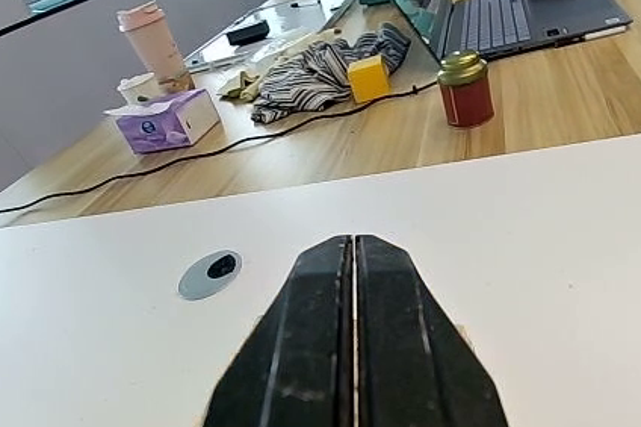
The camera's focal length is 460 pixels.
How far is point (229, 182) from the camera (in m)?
0.585
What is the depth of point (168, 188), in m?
0.626
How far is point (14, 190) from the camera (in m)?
0.826
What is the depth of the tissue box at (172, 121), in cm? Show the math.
Actual size ≈ 15.3 cm
Edge pixels: (123, 134), (215, 110)
Size in the image = √((215 - 123)² + (134 - 110)²) = 95 px
Depth = focal length · actual size / size in the image = 460 · 15.3 / 95 = 74.1 cm
